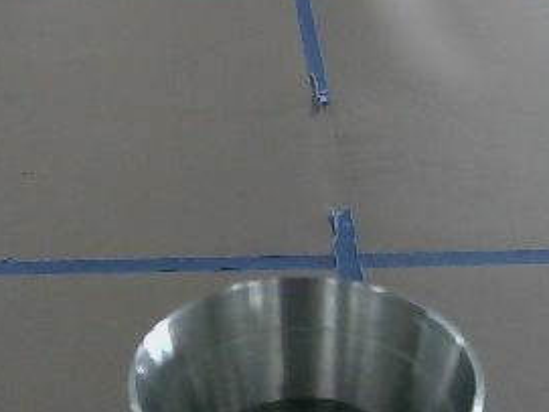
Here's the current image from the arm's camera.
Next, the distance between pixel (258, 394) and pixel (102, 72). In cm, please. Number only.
44.2
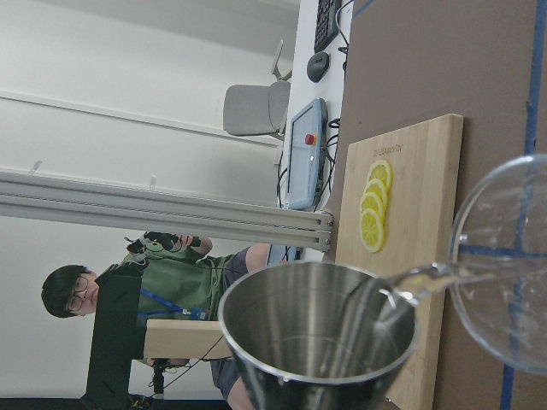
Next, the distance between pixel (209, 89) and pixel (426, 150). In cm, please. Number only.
238.4
